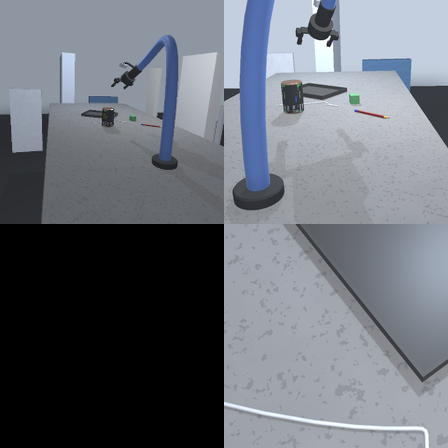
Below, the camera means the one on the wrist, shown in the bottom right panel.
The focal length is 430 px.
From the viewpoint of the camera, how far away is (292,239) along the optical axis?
1.375ft

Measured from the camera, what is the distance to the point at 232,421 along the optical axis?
0.368 meters

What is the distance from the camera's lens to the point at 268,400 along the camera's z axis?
0.369m

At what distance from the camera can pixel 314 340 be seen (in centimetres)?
38.1

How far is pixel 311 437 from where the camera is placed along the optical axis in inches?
13.89

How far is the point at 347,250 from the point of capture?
1.320 feet

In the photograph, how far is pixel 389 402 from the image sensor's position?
13.89 inches
